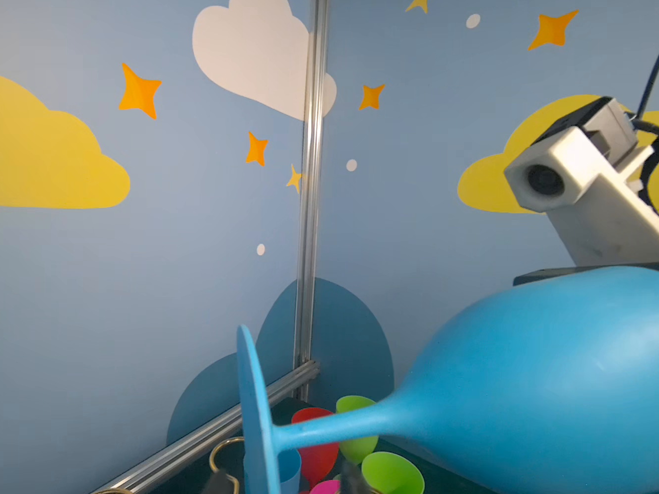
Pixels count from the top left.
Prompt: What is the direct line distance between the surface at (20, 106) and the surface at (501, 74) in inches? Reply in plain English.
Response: Around 28.4 inches, point to point.

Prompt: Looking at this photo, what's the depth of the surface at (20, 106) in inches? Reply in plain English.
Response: Estimated at 13.8 inches.

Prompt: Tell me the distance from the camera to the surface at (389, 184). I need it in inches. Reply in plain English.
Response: 30.4 inches from the camera.

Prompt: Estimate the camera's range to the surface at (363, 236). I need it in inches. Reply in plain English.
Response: 31.8 inches from the camera.

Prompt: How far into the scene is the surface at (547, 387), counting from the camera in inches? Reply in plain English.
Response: Somewhere near 4.3 inches.

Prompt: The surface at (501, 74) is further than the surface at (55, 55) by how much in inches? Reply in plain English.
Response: Depth difference is 11.4 inches.

